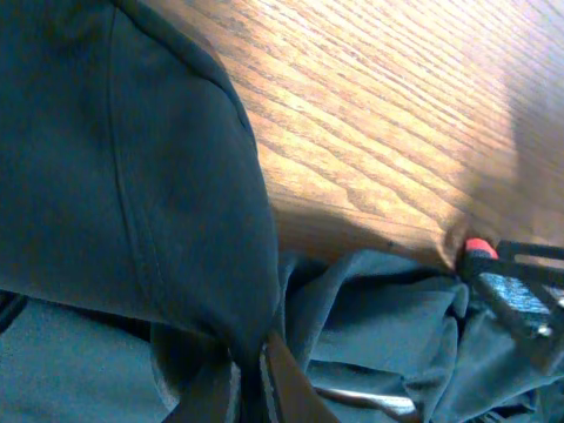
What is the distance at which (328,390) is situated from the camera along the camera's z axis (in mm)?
259

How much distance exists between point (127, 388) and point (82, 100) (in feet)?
0.455

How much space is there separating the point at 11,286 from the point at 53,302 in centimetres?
1.8

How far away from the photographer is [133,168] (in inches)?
6.73

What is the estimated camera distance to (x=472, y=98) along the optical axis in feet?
1.002

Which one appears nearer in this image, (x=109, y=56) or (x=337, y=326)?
(x=109, y=56)

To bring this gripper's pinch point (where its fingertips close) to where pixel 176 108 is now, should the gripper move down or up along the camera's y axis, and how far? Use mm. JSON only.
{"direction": "up", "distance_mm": 82}

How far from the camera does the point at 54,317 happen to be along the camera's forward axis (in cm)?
16.2

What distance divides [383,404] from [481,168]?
20.1 cm

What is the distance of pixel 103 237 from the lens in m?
0.165

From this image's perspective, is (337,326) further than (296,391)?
Yes

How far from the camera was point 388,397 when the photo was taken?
0.288 m

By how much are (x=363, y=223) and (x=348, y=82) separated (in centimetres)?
9.1

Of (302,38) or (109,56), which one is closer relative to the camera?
(109,56)

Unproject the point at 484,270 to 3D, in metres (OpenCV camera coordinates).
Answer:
(0.142, 0.042, 0.281)

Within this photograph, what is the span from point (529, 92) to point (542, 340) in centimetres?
21.8

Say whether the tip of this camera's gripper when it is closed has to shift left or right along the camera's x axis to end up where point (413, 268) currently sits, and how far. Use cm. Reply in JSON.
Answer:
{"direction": "right", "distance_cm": 10.2}

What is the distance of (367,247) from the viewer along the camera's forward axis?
265 mm

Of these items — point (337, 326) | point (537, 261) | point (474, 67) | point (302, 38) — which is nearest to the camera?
point (302, 38)

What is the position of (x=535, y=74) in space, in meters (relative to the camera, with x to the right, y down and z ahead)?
(0.217, -0.118, 0.345)

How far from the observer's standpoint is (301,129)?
0.740 feet

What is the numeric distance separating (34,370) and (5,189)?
81 mm

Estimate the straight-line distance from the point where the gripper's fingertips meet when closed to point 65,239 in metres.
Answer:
0.109

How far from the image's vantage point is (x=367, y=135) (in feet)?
0.830

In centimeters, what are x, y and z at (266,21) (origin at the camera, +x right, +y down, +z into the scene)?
(-0.9, -10.3, 20.6)

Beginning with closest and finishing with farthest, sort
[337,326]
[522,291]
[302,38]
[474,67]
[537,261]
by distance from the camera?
[302,38] → [337,326] → [522,291] → [474,67] → [537,261]

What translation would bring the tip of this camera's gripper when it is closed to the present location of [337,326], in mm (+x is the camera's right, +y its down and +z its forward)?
(43, 37, 145)
